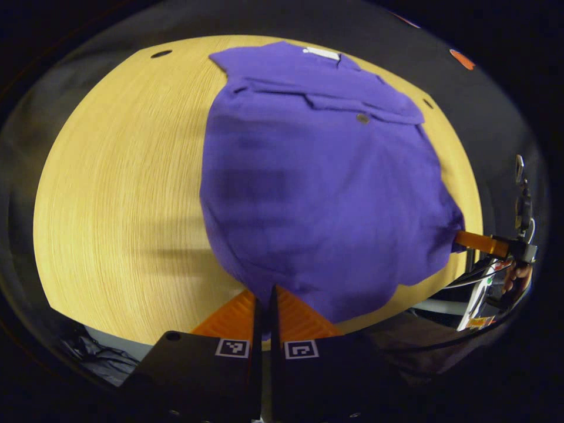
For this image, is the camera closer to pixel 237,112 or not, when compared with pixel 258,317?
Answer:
No.
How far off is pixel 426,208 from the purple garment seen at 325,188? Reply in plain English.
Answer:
I'd say 18.9cm.
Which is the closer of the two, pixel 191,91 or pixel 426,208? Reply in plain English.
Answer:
Pixel 191,91 is closest.
